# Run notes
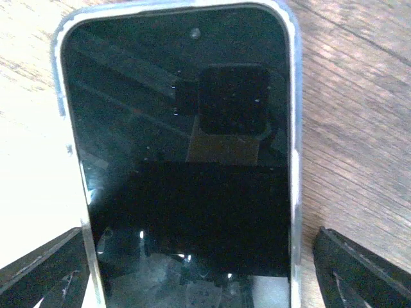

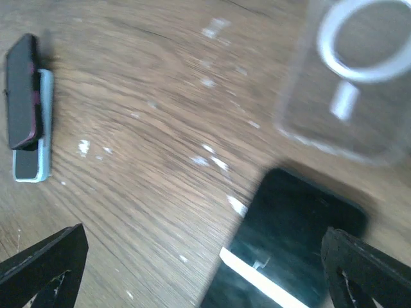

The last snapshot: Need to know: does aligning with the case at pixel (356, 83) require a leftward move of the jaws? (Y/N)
N
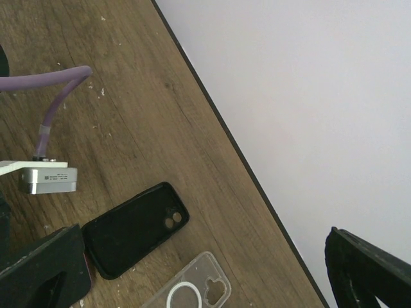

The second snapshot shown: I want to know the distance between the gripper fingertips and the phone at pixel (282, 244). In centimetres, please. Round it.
Approximately 9 centimetres.
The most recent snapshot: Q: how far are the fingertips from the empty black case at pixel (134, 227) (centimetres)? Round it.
Around 27 centimetres, I'd say.
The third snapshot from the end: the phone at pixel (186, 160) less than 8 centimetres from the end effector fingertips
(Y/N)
Y
